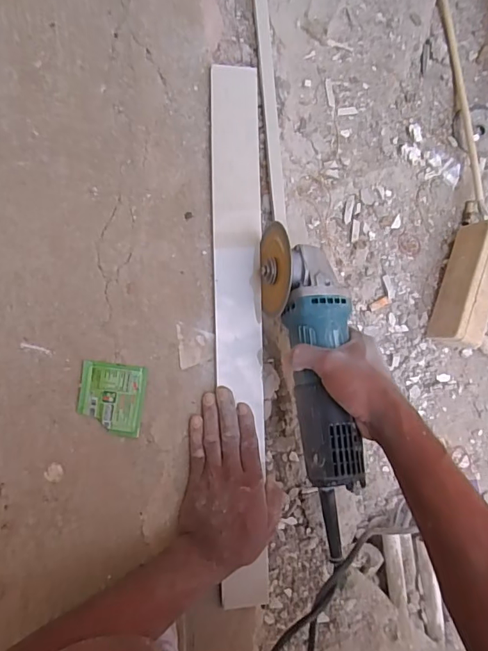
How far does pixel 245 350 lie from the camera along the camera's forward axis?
1.711ft

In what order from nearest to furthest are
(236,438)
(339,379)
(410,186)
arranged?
1. (339,379)
2. (236,438)
3. (410,186)

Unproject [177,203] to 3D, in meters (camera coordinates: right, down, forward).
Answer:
(-0.075, -0.138, 0.530)

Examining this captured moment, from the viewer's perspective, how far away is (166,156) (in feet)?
1.742

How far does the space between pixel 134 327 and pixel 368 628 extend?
42.6 cm

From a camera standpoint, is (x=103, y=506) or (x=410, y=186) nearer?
(x=103, y=506)

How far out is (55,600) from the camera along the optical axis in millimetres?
495

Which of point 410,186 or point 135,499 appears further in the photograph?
point 410,186

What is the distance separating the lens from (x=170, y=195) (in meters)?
0.530

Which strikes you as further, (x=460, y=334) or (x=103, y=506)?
(x=460, y=334)

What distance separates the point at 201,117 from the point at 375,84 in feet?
0.860

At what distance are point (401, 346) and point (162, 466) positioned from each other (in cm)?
33.8

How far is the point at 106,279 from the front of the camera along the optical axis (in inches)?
20.17

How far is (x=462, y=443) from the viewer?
61.4cm

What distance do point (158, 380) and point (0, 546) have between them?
234 mm

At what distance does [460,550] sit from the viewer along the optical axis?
1.147 feet

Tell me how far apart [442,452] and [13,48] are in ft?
1.989

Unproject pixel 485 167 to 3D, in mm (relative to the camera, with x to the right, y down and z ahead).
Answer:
(335, -219, 650)

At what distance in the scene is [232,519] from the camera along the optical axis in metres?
0.465

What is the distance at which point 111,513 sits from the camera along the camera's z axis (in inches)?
19.72

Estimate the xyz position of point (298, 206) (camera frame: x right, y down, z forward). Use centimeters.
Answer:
(6.9, -15.1, 59.6)

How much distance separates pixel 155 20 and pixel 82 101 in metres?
0.126

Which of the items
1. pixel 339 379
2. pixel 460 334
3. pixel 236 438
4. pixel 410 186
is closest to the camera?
pixel 339 379
